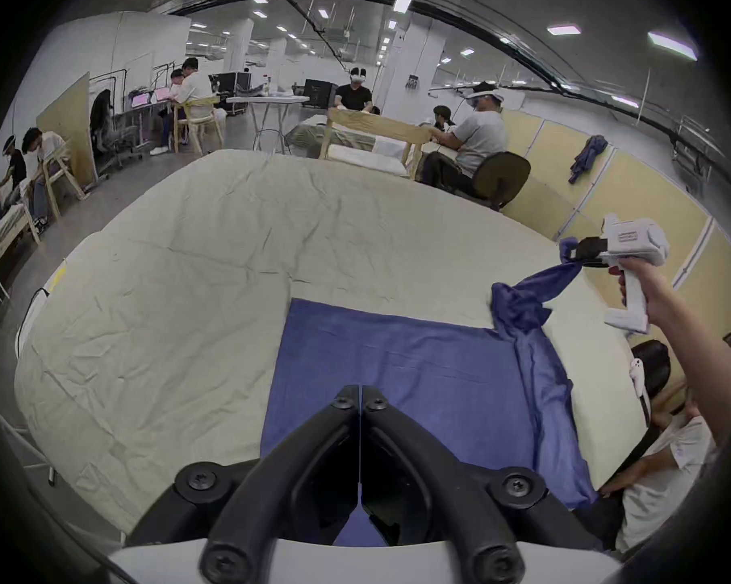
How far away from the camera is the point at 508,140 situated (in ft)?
3.769

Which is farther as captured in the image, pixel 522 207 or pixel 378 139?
pixel 522 207

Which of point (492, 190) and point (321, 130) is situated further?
point (321, 130)

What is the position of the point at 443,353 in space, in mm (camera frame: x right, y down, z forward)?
(127, 100, 349)

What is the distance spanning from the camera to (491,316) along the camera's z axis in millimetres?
439

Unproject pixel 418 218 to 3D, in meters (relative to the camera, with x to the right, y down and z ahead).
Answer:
(0.159, -0.218, 0.650)

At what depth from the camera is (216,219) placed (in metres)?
0.429

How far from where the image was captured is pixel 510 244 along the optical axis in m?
0.752

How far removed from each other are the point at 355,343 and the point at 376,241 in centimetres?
26.6

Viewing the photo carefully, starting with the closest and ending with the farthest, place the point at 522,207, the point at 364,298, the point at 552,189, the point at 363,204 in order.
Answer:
the point at 364,298 → the point at 363,204 → the point at 552,189 → the point at 522,207

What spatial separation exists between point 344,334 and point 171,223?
0.469 metres

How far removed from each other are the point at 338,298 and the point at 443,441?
267 mm

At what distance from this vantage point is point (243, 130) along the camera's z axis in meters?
2.986

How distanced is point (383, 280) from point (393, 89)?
6385 millimetres

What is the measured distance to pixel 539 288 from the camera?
1.310 ft

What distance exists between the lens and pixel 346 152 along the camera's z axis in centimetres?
114.1

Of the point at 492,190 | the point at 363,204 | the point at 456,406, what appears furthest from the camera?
the point at 492,190

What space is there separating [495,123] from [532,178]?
100.0 centimetres

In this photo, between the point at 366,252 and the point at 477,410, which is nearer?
the point at 477,410

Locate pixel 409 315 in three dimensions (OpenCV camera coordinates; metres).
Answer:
(0.075, 0.041, 0.386)

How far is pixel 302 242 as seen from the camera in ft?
1.454

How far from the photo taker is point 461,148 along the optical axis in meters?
1.300

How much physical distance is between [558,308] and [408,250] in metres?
0.528
